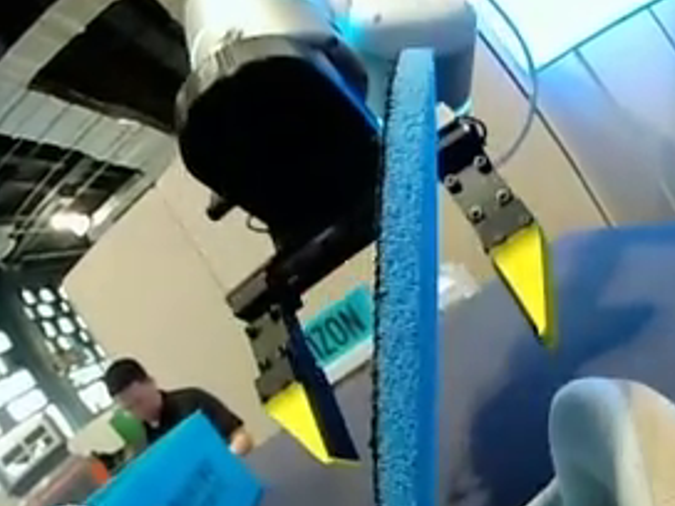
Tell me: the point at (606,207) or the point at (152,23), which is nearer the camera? The point at (606,207) is the nearer one.
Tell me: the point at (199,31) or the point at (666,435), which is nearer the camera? The point at (666,435) is the nearer one.
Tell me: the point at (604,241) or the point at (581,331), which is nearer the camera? The point at (581,331) is the nearer one.
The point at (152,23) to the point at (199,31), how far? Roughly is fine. Around 251 inches, point to point.
